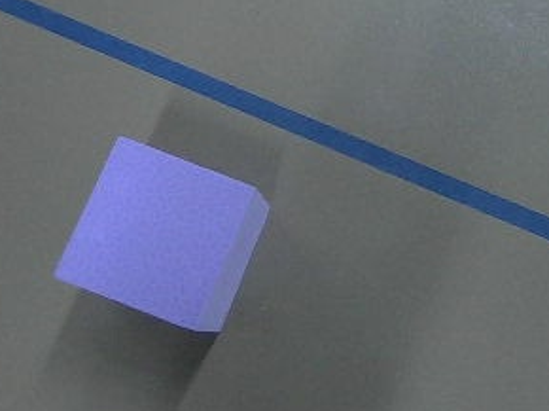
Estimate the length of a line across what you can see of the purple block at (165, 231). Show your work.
Actual size ~ 6.1 cm
Endpoints: (135, 309), (193, 163)
Size in pixels = sqrt((193 - 135)**2 + (309 - 163)**2) = 157 px
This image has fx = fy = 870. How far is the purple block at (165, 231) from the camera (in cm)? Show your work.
Depth = focal length * actual size / size in pixels = 870 * 6.1 / 157 = 33.8 cm
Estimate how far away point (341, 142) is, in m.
0.42
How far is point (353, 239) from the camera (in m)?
0.41
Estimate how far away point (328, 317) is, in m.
0.40
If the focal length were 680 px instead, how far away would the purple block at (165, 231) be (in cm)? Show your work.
Depth = focal length * actual size / size in pixels = 680 * 6.1 / 157 = 26.4 cm
